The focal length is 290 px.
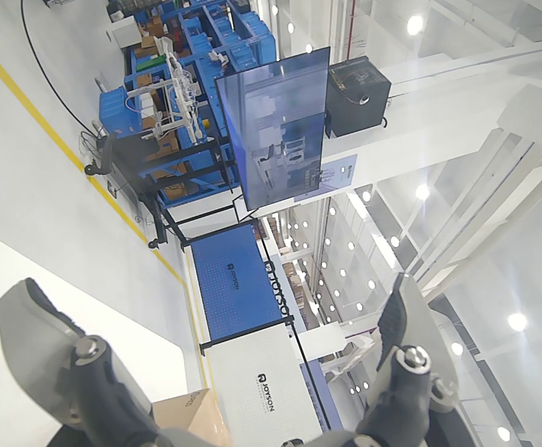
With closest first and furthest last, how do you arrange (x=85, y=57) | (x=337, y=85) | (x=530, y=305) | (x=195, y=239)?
(x=85, y=57) → (x=337, y=85) → (x=195, y=239) → (x=530, y=305)

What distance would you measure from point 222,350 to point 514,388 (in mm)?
5452

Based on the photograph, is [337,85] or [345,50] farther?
[345,50]

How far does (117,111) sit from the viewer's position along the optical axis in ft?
8.583

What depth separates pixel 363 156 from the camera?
3.736 meters

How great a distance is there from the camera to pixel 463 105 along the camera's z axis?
12.333 ft

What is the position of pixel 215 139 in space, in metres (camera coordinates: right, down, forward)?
(-0.474, -0.712, 2.538)

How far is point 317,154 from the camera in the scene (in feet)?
9.413

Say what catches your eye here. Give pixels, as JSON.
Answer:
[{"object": "box", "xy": [191, 413]}]

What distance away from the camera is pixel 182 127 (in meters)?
2.875

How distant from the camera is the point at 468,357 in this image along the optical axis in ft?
17.881

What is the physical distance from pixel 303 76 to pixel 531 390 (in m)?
6.216

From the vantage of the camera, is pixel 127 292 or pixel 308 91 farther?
pixel 308 91

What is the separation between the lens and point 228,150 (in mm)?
2666

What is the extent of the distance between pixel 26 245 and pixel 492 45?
5.366 metres

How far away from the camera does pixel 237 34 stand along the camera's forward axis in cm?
429.5

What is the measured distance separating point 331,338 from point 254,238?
8.489 ft

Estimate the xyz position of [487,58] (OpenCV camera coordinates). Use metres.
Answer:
(2.809, -2.149, 3.943)
